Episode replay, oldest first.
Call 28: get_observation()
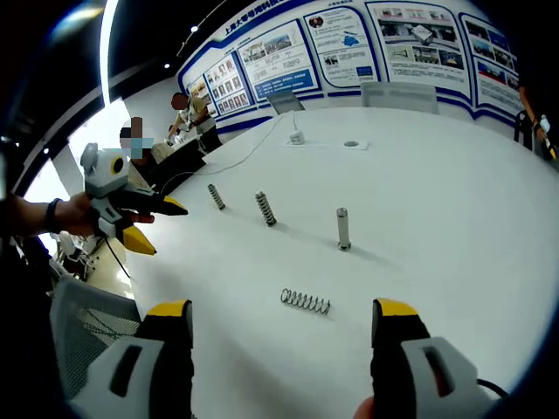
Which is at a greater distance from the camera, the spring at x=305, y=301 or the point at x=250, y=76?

I'd go with the point at x=250, y=76.

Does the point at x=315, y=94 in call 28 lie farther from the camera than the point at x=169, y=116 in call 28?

no

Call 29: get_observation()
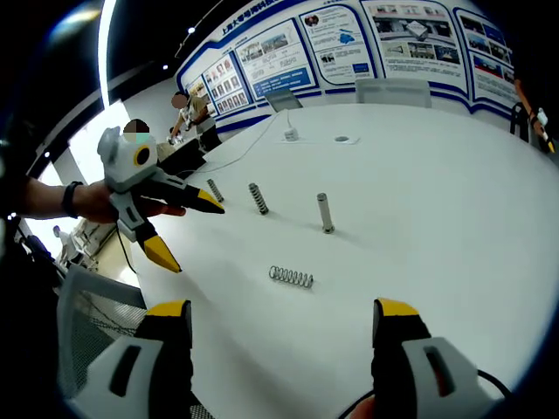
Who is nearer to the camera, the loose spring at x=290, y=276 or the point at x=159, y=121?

Pretty sure it's the loose spring at x=290, y=276.

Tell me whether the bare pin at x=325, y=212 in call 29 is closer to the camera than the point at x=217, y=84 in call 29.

yes

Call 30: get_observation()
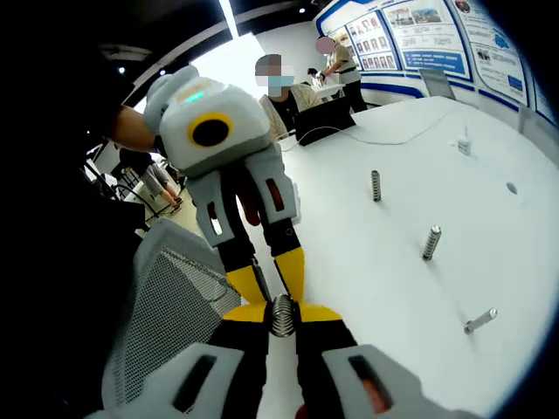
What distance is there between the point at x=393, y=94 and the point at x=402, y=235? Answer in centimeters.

About 313.7 cm, straight-line.

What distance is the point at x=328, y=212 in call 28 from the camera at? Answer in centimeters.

Roughly 27.0 cm.

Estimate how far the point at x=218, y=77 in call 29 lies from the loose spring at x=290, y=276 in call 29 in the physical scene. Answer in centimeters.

Just about 366.7 cm.

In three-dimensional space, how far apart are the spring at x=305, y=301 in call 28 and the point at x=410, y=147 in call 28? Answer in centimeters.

About 43.1 cm apart.

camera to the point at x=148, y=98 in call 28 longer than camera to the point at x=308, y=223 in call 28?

yes

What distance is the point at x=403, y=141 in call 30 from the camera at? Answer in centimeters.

Estimated at 39.2 cm.

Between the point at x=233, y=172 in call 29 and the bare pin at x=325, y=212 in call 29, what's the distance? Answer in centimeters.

Around 37.0 cm, point to point.

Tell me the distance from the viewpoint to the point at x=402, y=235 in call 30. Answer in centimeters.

That's 22.8 cm.

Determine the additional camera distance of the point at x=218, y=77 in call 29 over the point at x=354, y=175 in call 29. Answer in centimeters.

I'd say 217.3 cm.

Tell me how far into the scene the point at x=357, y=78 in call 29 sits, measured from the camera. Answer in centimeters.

147.6 cm.

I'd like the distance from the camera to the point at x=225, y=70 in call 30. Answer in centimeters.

It's 299.7 cm away.

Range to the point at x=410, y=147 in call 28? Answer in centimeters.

It's roughly 35.5 cm from the lens.

